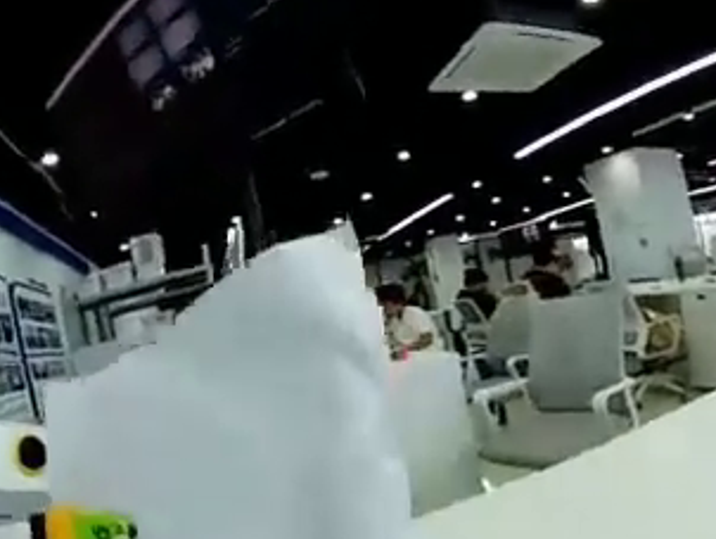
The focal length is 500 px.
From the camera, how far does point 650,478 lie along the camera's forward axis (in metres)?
0.456

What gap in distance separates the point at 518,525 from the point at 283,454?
393 millimetres

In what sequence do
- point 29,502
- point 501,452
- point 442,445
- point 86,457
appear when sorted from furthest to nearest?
point 442,445
point 501,452
point 29,502
point 86,457

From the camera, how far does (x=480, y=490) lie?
6.411 ft

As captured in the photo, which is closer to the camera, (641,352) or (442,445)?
(442,445)

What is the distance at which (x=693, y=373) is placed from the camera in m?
2.883

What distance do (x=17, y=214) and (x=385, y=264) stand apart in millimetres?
3879

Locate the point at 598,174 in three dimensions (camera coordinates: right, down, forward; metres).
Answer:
(2.929, -1.318, 5.675)

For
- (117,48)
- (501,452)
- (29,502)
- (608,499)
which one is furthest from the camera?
(501,452)

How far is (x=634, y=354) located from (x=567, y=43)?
2.063 metres

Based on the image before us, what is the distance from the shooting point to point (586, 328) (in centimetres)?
186.9

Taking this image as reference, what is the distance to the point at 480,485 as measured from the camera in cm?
196.0

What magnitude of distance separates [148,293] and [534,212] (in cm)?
441.1

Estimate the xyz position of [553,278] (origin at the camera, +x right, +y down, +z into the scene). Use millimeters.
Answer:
(1634, 30, 3994)

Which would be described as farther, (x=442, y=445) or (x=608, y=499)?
(x=442, y=445)

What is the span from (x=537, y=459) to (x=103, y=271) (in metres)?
4.366

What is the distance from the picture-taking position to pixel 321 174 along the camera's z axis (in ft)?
17.905

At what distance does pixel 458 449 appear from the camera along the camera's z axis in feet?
6.466

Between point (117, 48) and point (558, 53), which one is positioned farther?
point (558, 53)

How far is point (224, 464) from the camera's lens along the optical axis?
168 millimetres

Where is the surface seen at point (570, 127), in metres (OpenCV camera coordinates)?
(2.110, -1.563, 4.692)

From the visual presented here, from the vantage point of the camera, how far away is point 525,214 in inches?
221.62

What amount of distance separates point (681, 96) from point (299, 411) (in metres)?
5.957
